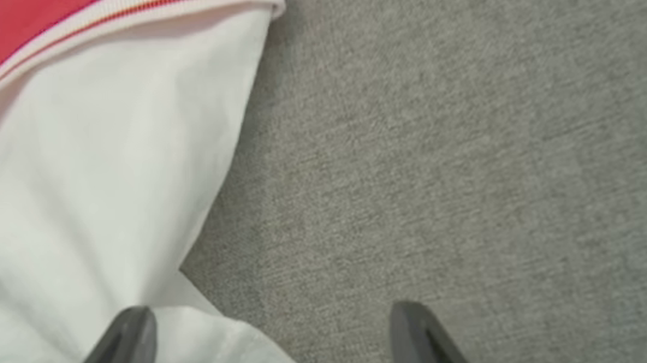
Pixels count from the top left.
How do point (x=518, y=214) and point (x=413, y=352) compare, which is closer to the camera?
=> point (x=413, y=352)
Between point (x=309, y=12) and point (x=179, y=232), which is nearer the lens?
=> point (x=179, y=232)
Is point (x=37, y=266) more distant from the camera than 90 millimeters?
=> yep
What's the depth of point (x=345, y=88) in this frame?
=> 144 millimeters
